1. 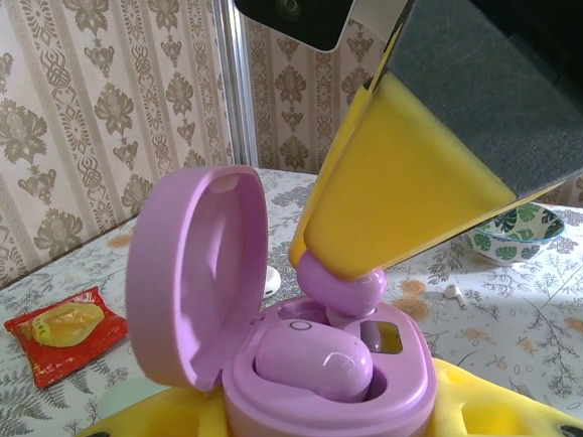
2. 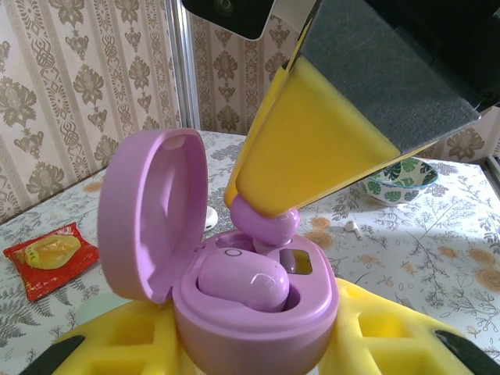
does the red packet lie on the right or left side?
left
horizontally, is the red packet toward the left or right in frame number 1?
left
